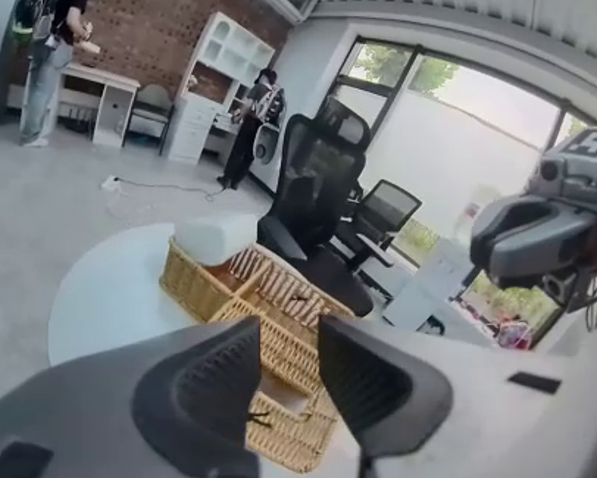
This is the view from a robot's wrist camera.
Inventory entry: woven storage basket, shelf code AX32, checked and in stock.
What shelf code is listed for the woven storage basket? Shelf code AX32.
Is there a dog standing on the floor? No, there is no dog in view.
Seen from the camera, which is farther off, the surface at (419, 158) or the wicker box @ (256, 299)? The surface at (419, 158).
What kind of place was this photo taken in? It was taken indoors in a room with desks, office chairs and large windows.
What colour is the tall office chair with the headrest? The tall office chair is black.
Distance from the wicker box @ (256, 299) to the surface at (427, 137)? 2.50 meters.
